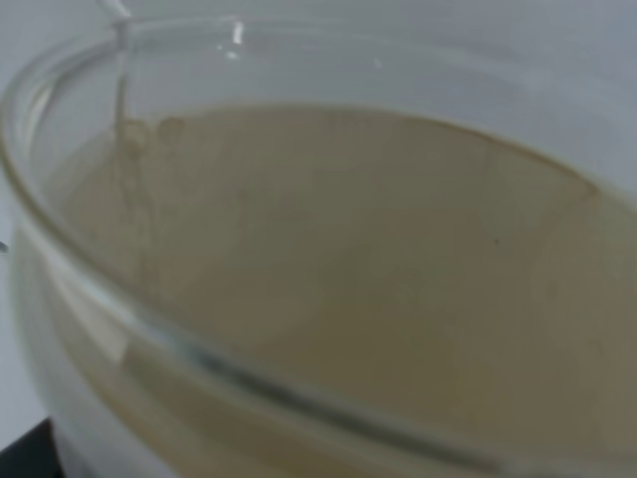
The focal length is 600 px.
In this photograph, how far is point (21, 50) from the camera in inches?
8.61

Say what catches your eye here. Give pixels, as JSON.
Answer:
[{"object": "short cup", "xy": [319, 298]}]
